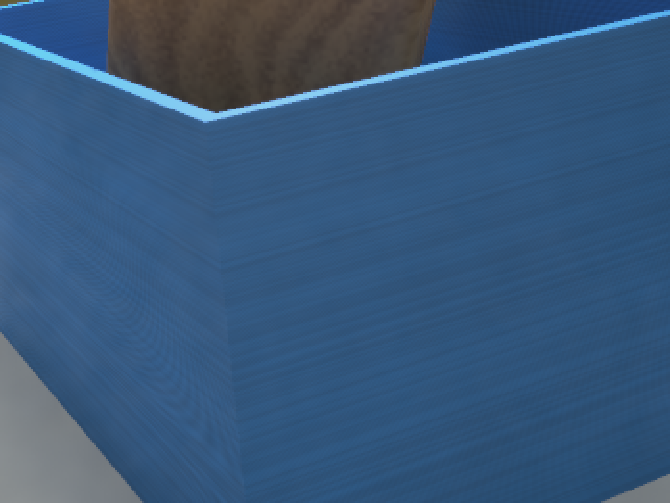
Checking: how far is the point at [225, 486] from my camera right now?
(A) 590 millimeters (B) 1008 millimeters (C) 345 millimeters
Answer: C
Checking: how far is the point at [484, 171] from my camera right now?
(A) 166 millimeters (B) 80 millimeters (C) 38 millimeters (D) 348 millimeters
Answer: D
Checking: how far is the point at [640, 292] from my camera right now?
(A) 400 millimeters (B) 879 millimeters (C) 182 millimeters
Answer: A
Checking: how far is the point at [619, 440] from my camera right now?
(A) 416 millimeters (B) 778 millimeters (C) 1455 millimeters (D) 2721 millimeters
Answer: A
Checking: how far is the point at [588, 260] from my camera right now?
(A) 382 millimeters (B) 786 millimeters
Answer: A
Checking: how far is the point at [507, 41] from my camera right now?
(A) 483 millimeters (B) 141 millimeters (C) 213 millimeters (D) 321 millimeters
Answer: A
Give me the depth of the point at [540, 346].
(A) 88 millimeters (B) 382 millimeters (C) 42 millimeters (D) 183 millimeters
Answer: B
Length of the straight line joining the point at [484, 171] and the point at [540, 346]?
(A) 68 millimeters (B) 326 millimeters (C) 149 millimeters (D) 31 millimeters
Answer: A
